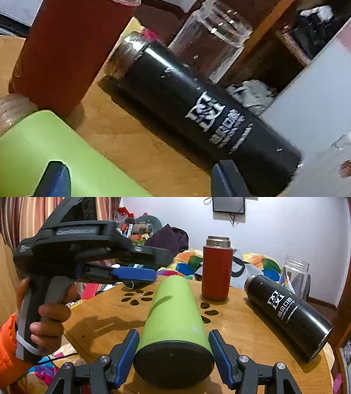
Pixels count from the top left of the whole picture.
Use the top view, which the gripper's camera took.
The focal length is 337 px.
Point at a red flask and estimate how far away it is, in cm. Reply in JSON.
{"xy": [77, 38], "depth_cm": 21.5}
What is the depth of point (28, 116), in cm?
16.0
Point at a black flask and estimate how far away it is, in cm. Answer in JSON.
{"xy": [208, 114], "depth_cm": 29.9}
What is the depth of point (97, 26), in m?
0.213
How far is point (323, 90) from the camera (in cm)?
136.1
